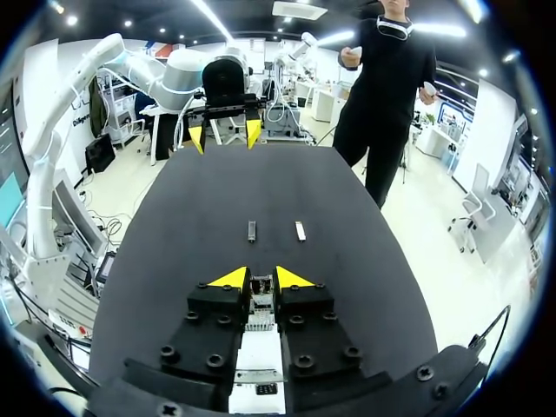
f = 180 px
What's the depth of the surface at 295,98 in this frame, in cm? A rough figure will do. Around 452 centimeters
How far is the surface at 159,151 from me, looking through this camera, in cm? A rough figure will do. Around 212 centimeters
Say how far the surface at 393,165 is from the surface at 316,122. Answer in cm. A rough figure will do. Around 301 centimeters
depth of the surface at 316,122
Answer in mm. Around 3483 millimeters
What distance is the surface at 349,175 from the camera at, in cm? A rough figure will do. Around 56 centimeters
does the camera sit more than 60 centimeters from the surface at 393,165 Yes
